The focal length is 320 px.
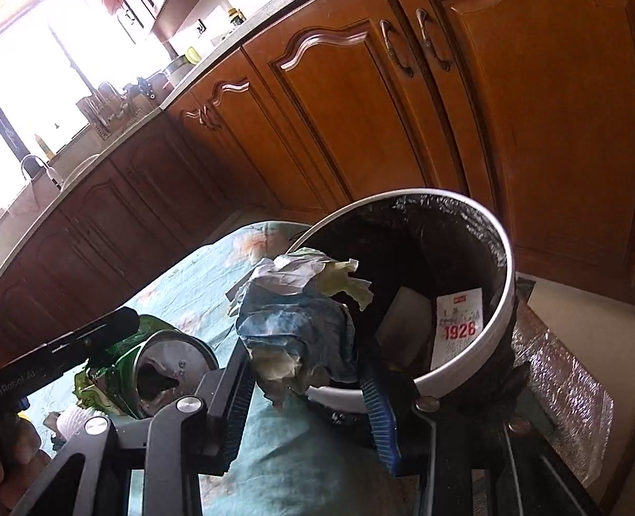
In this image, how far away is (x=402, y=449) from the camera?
66 millimetres

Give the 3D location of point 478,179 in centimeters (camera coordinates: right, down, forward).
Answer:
(31.2, -15.1, 55.3)

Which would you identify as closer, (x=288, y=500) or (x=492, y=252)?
(x=288, y=500)

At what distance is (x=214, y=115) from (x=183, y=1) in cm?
87.5

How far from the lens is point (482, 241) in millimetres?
223

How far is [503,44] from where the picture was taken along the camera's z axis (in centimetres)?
32.3

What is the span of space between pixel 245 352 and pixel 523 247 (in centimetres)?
67.3

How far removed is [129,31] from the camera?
4.484 ft

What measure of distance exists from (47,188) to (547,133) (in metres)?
2.114

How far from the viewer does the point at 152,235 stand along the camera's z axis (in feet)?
4.622

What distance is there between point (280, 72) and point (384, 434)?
773 mm

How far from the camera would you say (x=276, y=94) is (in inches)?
29.23

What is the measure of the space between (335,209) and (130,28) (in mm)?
1763

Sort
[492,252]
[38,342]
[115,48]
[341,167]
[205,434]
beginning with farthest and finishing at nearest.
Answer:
[115,48] → [38,342] → [341,167] → [492,252] → [205,434]

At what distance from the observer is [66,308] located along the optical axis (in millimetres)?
1189

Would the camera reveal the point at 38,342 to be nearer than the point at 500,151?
No

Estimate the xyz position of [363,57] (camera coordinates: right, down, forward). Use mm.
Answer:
(87, -367, 503)

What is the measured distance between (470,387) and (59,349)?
0.237m

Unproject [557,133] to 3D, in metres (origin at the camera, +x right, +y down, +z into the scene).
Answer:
(0.373, -0.192, 0.365)

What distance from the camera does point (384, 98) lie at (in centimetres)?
55.4

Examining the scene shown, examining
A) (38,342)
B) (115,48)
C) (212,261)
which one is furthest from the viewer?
(115,48)

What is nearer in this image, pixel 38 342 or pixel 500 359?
pixel 500 359

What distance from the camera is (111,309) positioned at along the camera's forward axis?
4.394ft
